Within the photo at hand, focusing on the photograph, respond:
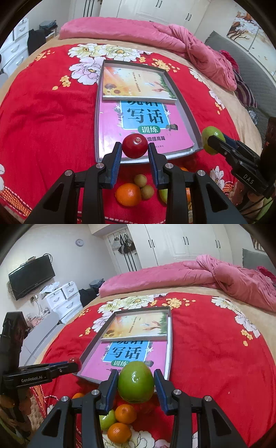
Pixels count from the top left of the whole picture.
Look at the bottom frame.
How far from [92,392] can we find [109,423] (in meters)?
0.118

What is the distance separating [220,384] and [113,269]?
141.63 inches

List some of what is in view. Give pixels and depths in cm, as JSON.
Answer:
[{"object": "green apple", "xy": [136, 381], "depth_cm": 10.0}]

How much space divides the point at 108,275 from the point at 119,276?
2244mm

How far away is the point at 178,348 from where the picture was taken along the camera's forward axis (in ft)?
0.778

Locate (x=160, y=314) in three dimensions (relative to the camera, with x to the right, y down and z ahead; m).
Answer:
(0.083, -0.107, 0.356)

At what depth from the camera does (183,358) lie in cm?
21.5

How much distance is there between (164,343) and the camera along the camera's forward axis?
263mm

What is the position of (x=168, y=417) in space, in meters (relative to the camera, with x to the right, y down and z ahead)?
(0.052, 0.119, 0.138)

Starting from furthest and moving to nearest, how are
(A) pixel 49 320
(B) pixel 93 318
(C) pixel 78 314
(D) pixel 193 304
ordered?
(A) pixel 49 320
(C) pixel 78 314
(B) pixel 93 318
(D) pixel 193 304

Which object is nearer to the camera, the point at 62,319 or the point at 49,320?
the point at 49,320

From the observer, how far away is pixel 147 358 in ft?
0.796

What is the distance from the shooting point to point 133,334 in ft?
1.005

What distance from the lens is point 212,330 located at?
235 millimetres

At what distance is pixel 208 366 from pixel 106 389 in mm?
202

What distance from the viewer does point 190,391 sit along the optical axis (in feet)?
0.519

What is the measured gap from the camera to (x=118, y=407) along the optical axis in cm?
16.0

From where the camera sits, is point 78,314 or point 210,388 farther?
point 78,314
